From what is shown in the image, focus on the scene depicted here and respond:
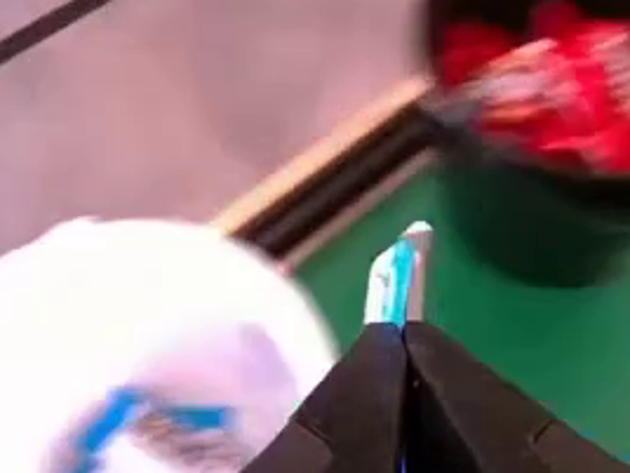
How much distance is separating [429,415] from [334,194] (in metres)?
0.316

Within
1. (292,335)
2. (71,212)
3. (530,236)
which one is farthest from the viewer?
(71,212)

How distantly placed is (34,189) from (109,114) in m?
0.230

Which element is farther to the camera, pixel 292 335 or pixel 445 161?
pixel 445 161

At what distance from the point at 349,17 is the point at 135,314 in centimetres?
155.3

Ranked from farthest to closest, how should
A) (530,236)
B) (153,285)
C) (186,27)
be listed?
1. (186,27)
2. (530,236)
3. (153,285)

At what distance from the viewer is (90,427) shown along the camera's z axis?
0.312 m

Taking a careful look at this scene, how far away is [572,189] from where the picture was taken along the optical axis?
281 mm

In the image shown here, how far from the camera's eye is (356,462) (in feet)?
0.216

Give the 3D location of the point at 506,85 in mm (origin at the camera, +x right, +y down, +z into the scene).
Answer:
(85, -66, 333)

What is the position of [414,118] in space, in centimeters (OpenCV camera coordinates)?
(5.7, -6.6, 42.6)

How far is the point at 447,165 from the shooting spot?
13.44 inches

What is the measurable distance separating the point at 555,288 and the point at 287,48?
4.677ft

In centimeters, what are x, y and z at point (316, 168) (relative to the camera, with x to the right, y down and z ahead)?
(0.1, -3.6, 40.4)

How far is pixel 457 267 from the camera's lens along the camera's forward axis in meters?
0.382

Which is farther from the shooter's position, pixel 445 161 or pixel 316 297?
pixel 316 297

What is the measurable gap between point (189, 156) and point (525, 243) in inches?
50.65

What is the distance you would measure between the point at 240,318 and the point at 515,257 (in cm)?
14.3

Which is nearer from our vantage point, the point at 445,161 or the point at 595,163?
the point at 595,163

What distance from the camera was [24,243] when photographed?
1480 mm

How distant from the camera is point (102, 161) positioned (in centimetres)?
157.6

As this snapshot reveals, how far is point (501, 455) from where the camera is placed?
6.7cm

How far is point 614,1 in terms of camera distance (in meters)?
0.355
